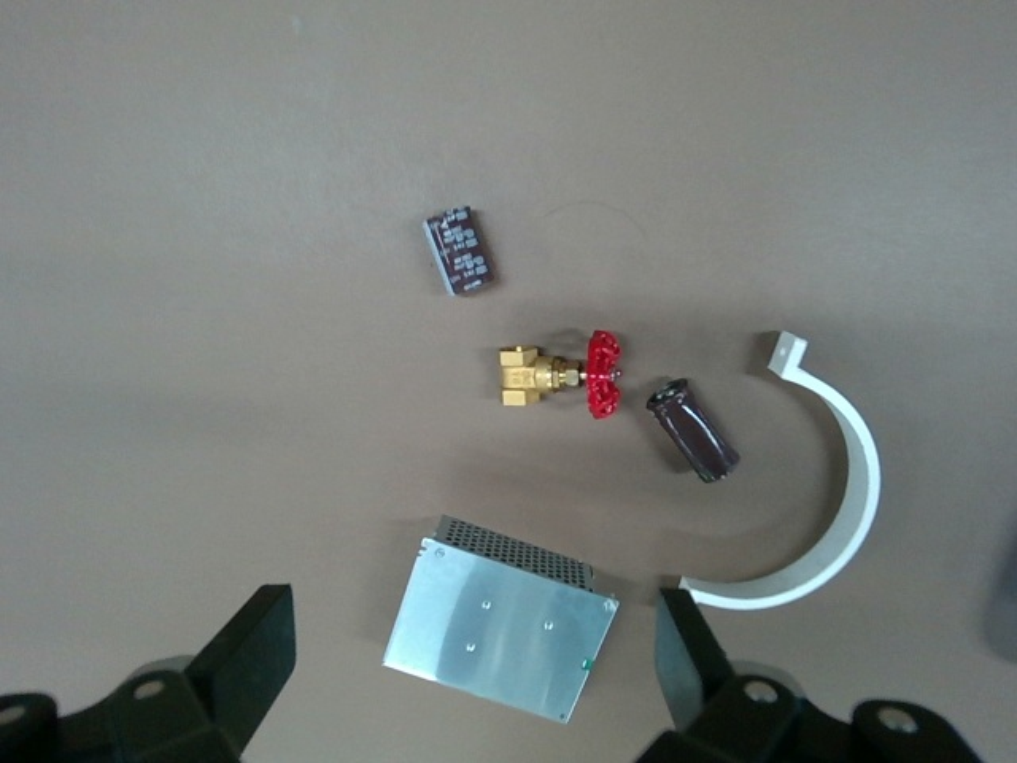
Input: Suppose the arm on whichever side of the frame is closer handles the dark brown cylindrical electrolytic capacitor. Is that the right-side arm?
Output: Yes.
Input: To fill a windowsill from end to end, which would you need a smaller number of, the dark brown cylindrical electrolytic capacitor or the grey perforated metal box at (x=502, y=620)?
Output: The grey perforated metal box.
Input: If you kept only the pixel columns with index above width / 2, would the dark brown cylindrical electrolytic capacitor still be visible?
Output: Yes.
